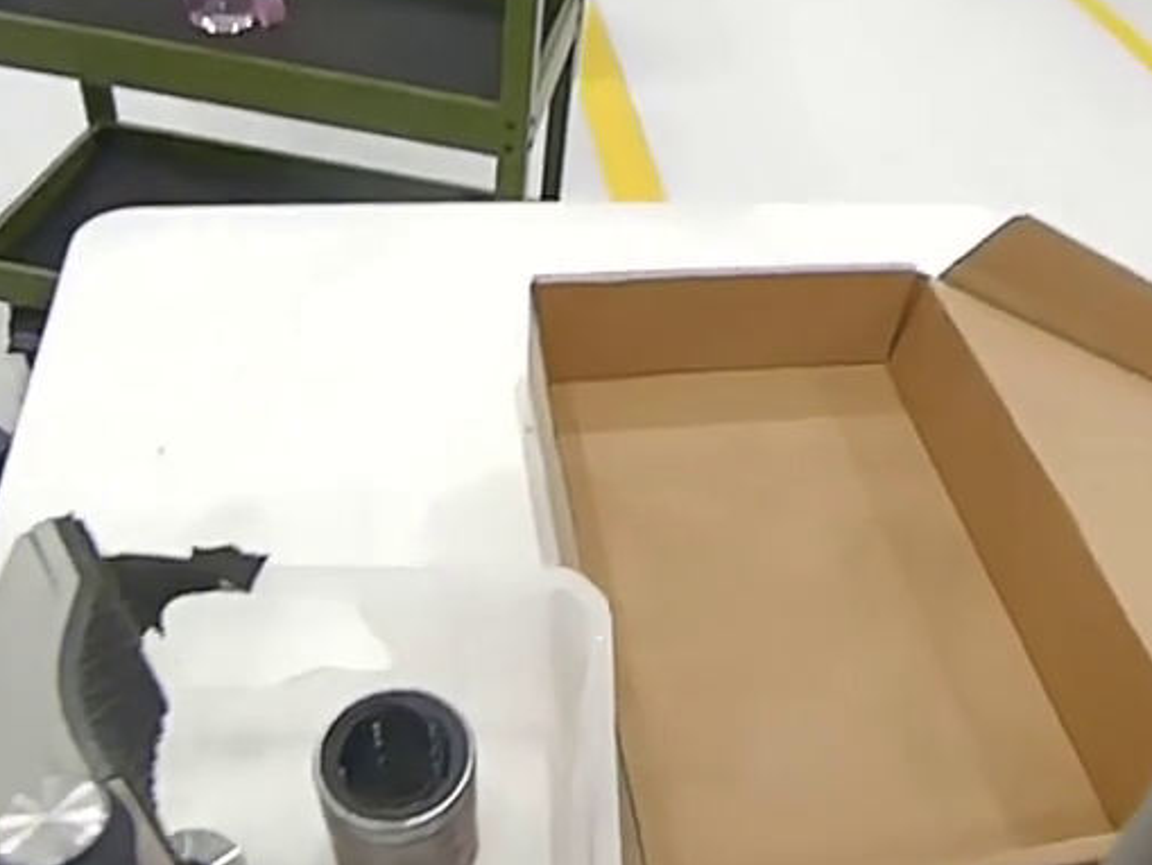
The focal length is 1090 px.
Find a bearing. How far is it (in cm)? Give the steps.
Pixel: (394, 768)
Opposite edges: (321, 806), (477, 800)
Size in the image = sqrt((477 - 321)^2 + (806 - 800)^2) = 156 px
Real size ≈ 4.7 cm
Distance from the camera = focal length * real size / size in the image = 1090 * 4.7 / 156 = 32.8 cm
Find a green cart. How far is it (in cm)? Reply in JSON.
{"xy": [225, 80], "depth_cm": 102.1}
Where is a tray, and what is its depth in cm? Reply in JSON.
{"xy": [508, 655], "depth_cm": 39.2}
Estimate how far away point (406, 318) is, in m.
0.594
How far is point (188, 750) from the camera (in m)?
0.406
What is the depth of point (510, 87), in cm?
102.4
